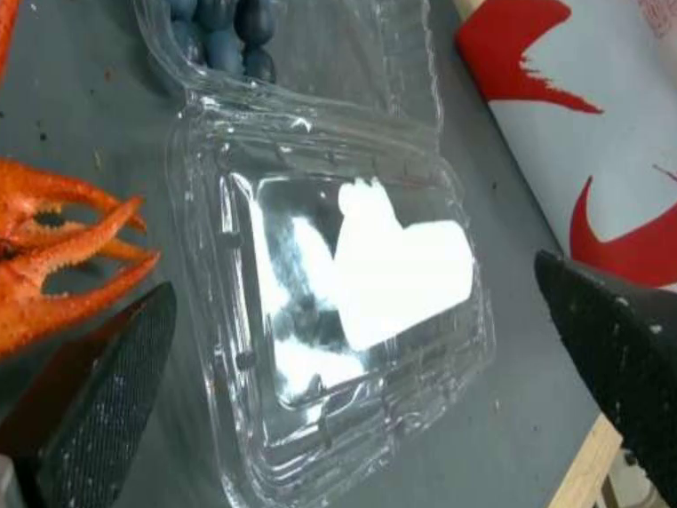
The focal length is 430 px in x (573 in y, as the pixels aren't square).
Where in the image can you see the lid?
(354,311)

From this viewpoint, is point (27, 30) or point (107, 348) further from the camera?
point (27, 30)

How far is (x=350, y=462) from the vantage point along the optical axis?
6.81 inches

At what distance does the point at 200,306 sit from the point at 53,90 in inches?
2.91

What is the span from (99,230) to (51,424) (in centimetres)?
5.6

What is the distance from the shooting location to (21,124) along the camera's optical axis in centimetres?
12.8

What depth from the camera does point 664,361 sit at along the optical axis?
8.0 cm

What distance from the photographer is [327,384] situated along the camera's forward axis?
17.7cm

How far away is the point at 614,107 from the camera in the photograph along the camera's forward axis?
39.5 cm

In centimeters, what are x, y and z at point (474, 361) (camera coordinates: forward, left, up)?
(26.7, -8.3, -4.9)

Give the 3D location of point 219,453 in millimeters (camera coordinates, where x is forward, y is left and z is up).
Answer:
(137, 38, -48)

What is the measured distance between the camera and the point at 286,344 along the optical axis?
0.17 meters

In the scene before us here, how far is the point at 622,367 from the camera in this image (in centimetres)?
9.0

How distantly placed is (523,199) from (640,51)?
0.433 ft

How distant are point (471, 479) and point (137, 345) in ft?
0.61

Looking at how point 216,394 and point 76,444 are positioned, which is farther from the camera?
point 216,394

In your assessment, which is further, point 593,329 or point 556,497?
point 556,497

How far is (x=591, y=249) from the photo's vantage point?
0.44 metres
